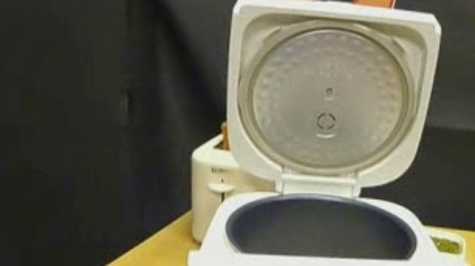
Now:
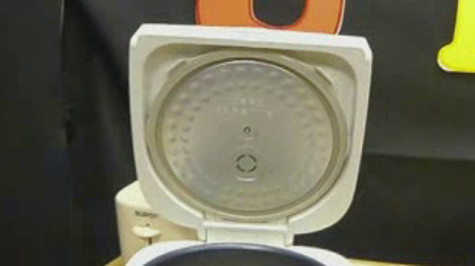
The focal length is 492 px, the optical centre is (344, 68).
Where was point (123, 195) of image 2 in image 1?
[198, 153]
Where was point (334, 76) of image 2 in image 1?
[408, 46]
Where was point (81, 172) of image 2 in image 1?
[139, 139]
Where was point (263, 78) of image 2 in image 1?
[347, 45]
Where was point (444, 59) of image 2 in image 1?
out of view
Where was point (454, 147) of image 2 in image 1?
out of view
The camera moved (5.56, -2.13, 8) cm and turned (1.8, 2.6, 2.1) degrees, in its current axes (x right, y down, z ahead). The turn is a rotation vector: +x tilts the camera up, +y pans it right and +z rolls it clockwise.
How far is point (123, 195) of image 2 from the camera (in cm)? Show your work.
Match in image 1: (198, 153)
Lens distortion: too large to triangulate
Depth by eye ~ 57.2 cm
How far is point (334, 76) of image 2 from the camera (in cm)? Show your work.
Match in image 1: (408, 46)
Lens distortion: small
With the camera's turn undone = (408, 46) rotated by (-1.8, -2.6, -2.1) degrees = (385, 60)
Shift in x = 385 - 334 = 51 px
Pixels from centre = 385 - 344 = 41 px
Depth = (focal length * move right - pixels from centre * move ahead) / shift = (492 * 5.56 - 41 * 8) / 51 = (2735.52 - 328) / 51 = 2407.52 / 51 = 47.2 cm
